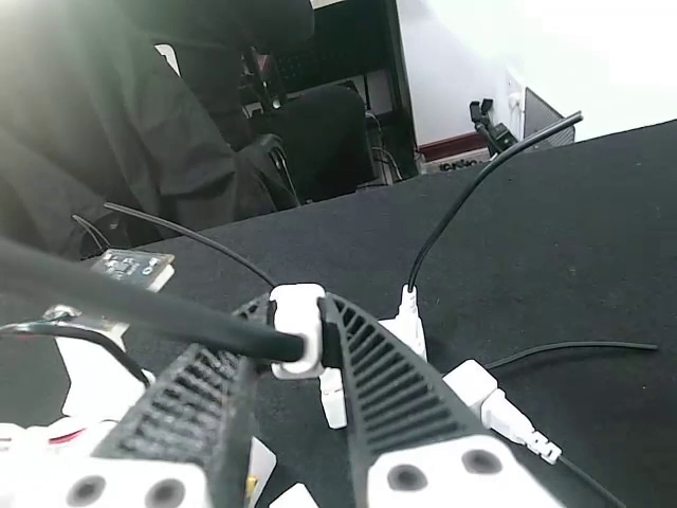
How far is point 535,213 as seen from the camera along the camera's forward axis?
0.366 metres

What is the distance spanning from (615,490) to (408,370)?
0.176 m

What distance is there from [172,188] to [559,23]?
2.592 feet

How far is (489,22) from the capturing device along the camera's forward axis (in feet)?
4.053

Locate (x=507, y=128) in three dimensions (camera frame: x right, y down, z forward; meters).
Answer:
(0.467, -0.313, 1.285)

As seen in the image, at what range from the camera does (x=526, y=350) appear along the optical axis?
277mm

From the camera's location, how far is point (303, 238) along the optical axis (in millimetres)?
424

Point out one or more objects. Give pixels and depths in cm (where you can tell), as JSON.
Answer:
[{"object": "block", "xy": [413, 322], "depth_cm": 27.3}, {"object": "white plug", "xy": [298, 331]}]

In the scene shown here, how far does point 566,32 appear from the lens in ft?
2.962

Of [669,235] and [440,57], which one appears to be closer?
[669,235]

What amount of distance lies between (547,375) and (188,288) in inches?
11.32

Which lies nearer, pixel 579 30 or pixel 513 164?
pixel 513 164

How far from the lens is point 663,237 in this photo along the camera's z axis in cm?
31.3

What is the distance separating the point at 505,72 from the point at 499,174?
37.55 inches

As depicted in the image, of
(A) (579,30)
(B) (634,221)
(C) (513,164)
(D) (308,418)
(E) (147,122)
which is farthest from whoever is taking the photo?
(A) (579,30)

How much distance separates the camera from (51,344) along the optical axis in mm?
410

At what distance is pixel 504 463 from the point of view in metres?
0.077

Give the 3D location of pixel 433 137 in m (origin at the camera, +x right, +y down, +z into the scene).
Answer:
(0.300, -0.323, 1.425)
